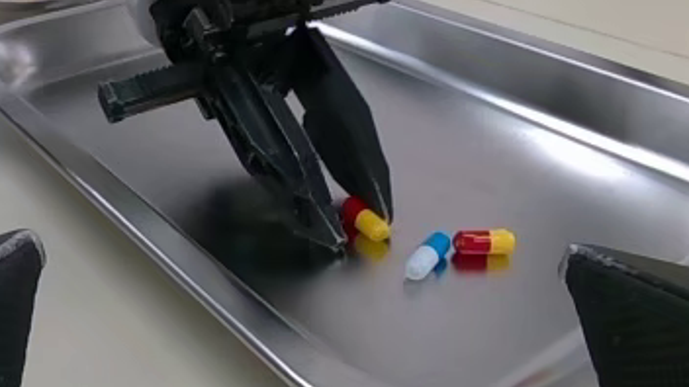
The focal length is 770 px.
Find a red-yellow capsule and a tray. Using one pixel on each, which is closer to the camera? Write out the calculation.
Red-yellow capsule: pixel (470, 241), depth ≈ 23.7 cm
Tray: pixel (562, 147), depth ≈ 30.1 cm
Depths: 23.7 < 30.1
Closer to the camera: red-yellow capsule
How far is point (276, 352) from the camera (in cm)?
16.9
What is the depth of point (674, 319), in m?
0.077
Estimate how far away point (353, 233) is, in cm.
25.6
